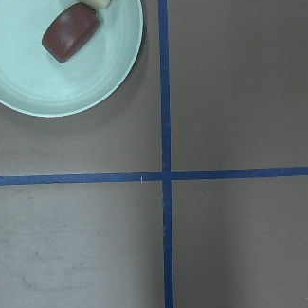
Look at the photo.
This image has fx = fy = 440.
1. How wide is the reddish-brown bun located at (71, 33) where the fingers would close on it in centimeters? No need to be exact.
4
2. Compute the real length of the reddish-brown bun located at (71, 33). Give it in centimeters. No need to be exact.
6
